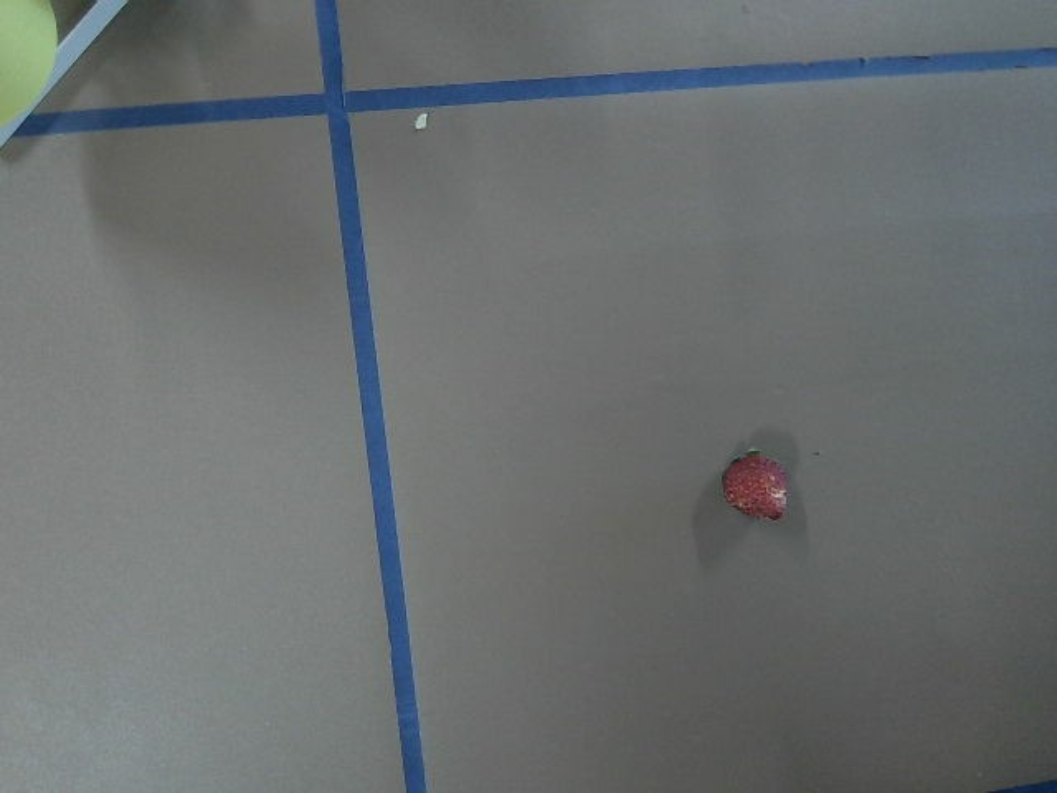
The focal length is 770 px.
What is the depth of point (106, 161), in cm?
35.3
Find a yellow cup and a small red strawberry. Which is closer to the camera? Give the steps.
Yellow cup: at (17, 91), depth ≈ 27.1 cm
Small red strawberry: at (753, 479), depth ≈ 36.7 cm
Comparison: 27.1 < 36.7
Closer to the camera: yellow cup
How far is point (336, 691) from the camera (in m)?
0.376
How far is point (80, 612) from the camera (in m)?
0.361
